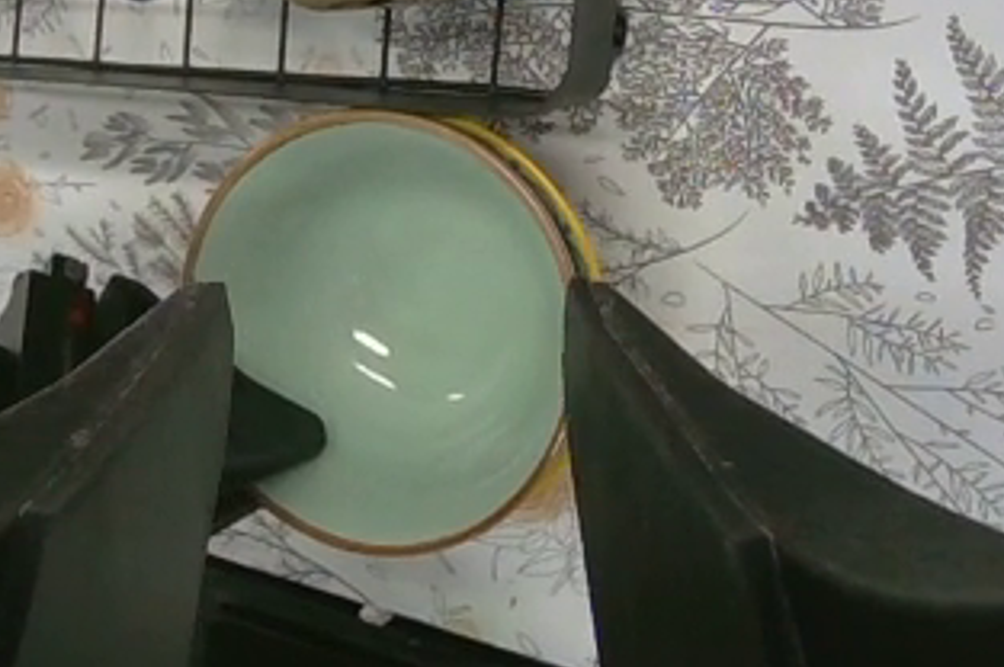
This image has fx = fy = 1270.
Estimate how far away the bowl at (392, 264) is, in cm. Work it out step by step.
Actual size ≈ 11.8 cm
Edges: (327, 117), (470, 533)
Size in pixels = √((470 - 327)² + (533 - 117)²) = 440 px
Distance = focal length × actual size / size in pixels = 1270 × 11.8 / 440 = 34.1 cm
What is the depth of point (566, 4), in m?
0.385
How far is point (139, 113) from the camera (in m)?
0.454
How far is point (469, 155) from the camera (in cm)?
32.7
